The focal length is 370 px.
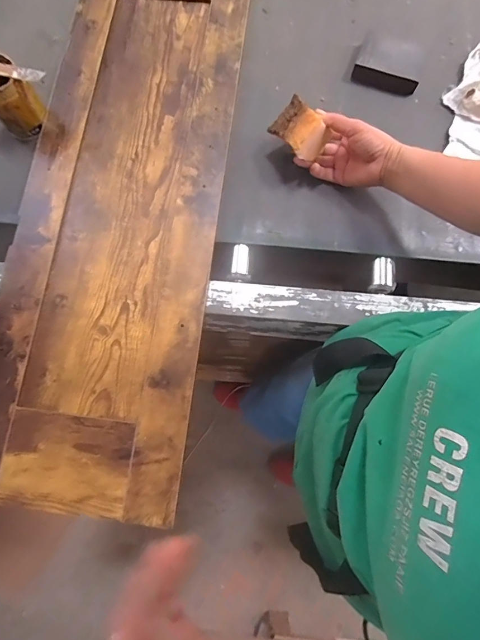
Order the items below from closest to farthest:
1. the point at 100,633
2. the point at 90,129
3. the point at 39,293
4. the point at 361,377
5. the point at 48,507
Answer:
the point at 361,377 < the point at 48,507 < the point at 39,293 < the point at 90,129 < the point at 100,633

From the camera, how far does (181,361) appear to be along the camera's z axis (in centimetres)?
46.8

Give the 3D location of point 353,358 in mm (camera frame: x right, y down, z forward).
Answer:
(113, 37, 372)

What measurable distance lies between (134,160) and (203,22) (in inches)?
10.30

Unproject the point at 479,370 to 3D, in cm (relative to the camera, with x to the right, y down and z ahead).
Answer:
(12.8, 2.6, 20.1)

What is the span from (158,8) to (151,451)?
0.67 metres

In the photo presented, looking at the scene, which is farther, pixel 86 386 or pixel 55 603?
pixel 55 603

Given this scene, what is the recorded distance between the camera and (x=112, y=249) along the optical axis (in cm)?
50.3

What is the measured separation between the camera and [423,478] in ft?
0.69

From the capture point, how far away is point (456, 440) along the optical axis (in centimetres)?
20.2

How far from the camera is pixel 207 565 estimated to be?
1.13 m

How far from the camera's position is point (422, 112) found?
0.55 metres

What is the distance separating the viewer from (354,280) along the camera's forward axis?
0.61 metres

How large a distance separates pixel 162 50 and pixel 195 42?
0.177 feet

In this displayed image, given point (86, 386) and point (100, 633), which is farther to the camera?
point (100, 633)

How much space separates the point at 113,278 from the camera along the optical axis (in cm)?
49.4

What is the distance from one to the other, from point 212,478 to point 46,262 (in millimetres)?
889

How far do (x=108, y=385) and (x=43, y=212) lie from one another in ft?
0.83

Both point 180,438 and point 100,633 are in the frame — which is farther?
point 100,633

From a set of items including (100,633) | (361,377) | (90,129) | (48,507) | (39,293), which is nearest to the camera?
(361,377)

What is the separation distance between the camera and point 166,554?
3.711 feet

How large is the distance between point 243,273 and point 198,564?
1.00m

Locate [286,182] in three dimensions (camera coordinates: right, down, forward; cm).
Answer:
(6.8, -20.3, 53.4)
